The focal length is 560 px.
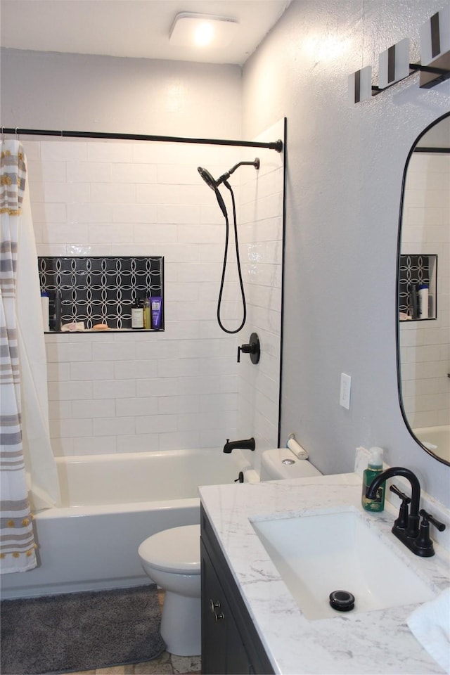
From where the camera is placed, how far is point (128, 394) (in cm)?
343

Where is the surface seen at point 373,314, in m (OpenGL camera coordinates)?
(0.46, 0.07, -1.75)

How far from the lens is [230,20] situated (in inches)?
105

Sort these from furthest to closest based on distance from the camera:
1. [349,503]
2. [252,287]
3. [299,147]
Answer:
[252,287] → [299,147] → [349,503]

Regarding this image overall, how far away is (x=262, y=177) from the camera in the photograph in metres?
2.91

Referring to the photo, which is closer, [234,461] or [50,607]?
[50,607]

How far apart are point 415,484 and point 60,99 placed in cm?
285

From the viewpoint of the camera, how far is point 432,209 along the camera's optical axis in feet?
4.68

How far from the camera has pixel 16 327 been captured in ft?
8.14

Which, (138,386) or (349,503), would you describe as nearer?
(349,503)

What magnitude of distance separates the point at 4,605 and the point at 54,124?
2530 millimetres

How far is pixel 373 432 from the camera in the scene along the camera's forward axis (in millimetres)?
1775

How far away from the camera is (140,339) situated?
340 cm

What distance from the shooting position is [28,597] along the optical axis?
2.70 m

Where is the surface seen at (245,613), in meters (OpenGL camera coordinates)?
(0.04, -0.62, -1.25)

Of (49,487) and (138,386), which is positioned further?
(138,386)

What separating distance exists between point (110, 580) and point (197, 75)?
2.82 metres

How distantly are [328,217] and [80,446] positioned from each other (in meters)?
2.13

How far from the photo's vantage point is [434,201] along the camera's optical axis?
142 cm

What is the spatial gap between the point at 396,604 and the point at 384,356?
0.68 metres

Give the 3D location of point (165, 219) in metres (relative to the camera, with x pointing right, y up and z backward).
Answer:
(-0.35, 0.71, -3.34)

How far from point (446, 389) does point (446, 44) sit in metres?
0.81

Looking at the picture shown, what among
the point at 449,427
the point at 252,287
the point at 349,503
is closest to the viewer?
the point at 449,427
